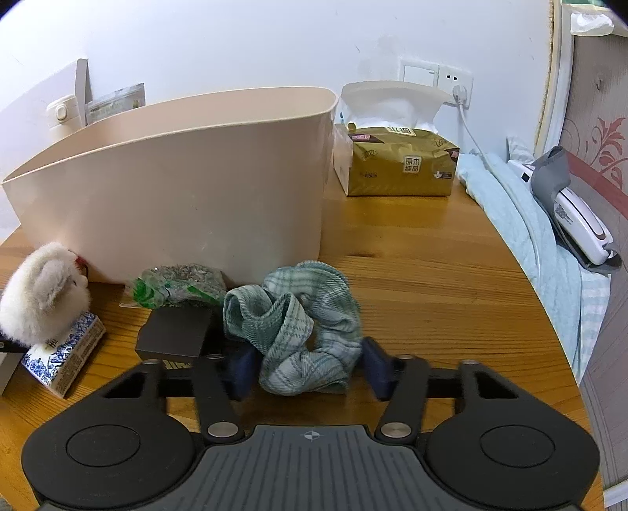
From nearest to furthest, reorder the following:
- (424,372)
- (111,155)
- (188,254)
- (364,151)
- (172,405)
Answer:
(424,372) < (111,155) < (172,405) < (188,254) < (364,151)

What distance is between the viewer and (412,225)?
10.96 inches

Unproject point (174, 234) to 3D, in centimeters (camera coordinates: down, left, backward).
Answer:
(-2.5, 8.2, -16.1)

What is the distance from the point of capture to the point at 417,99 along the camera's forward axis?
28.3 centimetres

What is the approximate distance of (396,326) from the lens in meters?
0.185

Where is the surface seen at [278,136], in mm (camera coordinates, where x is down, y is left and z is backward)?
(-65, 15, -125)

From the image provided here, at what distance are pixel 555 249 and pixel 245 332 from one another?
0.447 meters

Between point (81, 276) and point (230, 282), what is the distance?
0.113 meters

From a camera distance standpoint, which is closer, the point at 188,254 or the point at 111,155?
the point at 111,155

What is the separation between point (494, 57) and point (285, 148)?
680mm

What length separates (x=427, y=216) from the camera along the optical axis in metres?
0.292

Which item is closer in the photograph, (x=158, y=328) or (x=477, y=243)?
(x=158, y=328)

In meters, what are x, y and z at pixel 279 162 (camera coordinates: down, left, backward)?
(-0.056, 0.016, -0.135)

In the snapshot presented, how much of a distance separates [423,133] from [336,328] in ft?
0.956

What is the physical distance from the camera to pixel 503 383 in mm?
71

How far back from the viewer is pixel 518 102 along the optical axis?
485mm

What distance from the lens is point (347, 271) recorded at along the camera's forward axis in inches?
8.90

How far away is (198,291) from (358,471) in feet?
0.400

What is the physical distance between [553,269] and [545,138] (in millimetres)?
463

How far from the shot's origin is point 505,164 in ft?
1.265

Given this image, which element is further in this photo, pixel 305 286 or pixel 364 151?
pixel 364 151

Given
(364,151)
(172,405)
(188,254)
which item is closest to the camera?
(172,405)

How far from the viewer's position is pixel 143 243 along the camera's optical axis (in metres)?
0.166
